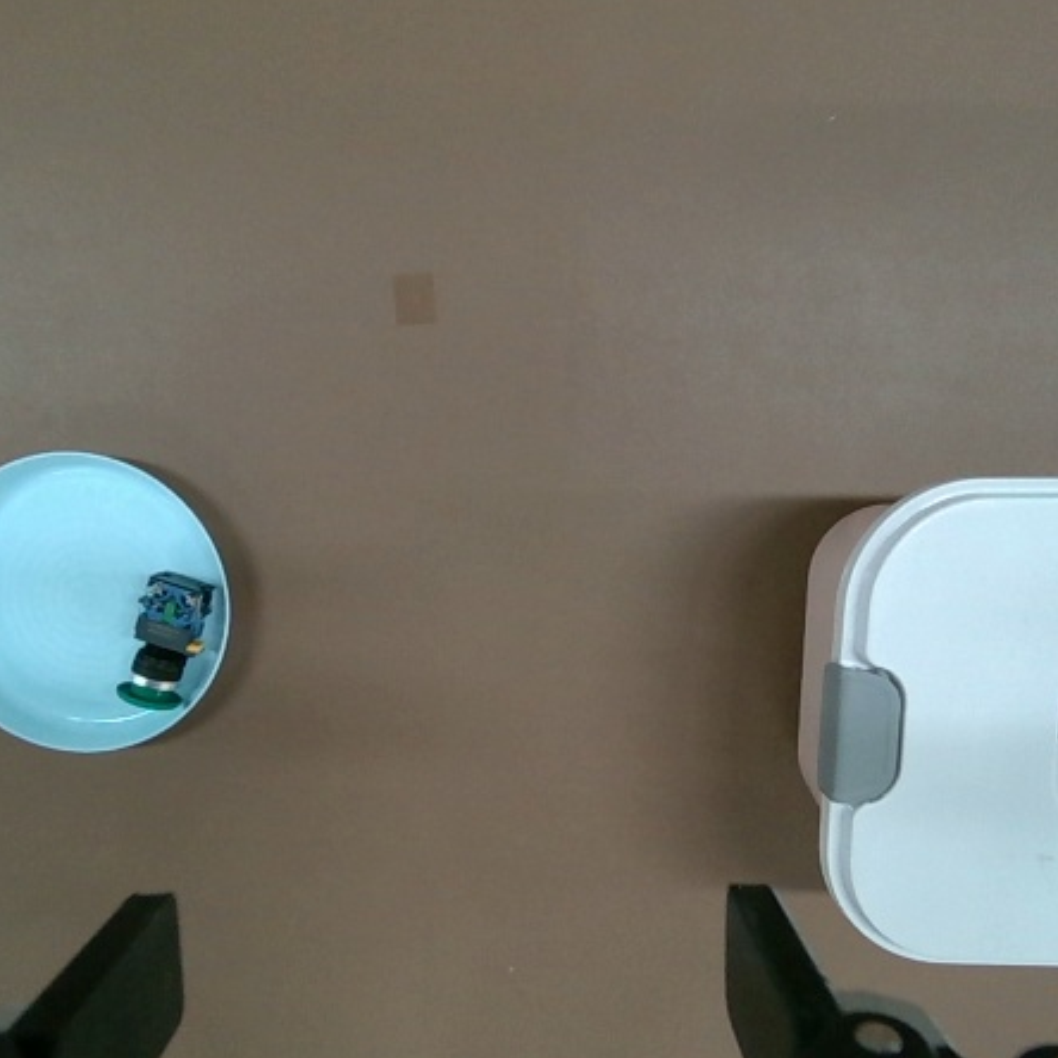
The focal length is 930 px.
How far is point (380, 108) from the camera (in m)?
0.53
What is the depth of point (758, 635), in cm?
57.8
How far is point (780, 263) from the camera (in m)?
0.55
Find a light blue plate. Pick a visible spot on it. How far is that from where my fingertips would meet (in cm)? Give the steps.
Where the fingertips would meet: at (459, 905), depth: about 16.4 cm
Light blue plate: at (46, 551), depth: about 56.8 cm
Forward = object depth - fingertip depth = 56.8 - 16.4 = 40.4 cm
Right of the fingertips: about -28.1 cm
Down from the fingertips: about -6.5 cm
Distance = sqrt(forward^2 + right^2 + down^2) = sqrt(40.4^2 + (-28.1)^2 + (-6.5)^2) = 49.6 cm
